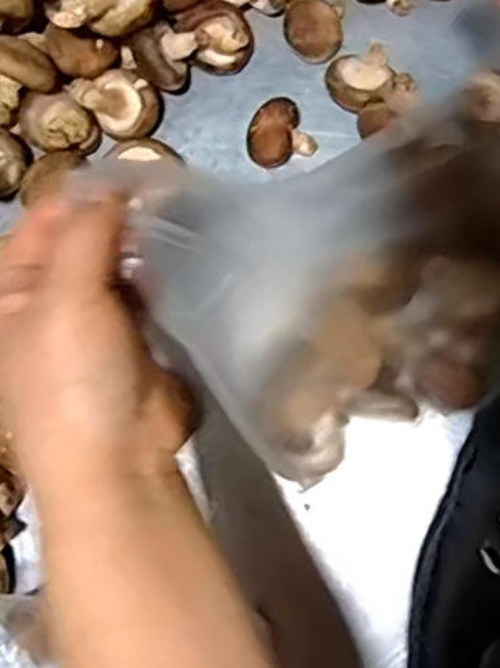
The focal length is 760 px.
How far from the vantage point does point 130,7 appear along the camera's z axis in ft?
1.44

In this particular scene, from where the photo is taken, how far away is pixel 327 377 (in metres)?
0.43

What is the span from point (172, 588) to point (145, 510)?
25mm

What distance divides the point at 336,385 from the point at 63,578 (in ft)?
0.69

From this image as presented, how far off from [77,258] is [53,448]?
0.201 feet

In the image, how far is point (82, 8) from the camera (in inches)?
16.87

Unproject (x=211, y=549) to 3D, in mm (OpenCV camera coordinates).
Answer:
(-12, 72, 276)

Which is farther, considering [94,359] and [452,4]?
[452,4]

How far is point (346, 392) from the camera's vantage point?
43.1 centimetres

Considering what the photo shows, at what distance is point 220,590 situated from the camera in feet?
0.89

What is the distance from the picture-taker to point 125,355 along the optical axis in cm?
26.6

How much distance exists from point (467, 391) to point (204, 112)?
24.8cm

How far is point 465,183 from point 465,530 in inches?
7.45

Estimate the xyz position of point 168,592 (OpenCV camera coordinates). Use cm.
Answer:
(-2.4, 7.9, 25.7)

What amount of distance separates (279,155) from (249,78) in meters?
0.07

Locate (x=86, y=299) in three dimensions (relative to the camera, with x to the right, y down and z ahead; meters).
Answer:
(-0.053, -0.012, 0.260)

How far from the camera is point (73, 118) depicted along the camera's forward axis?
0.47 meters

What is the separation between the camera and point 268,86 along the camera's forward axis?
49.1cm

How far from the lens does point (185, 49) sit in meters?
0.47
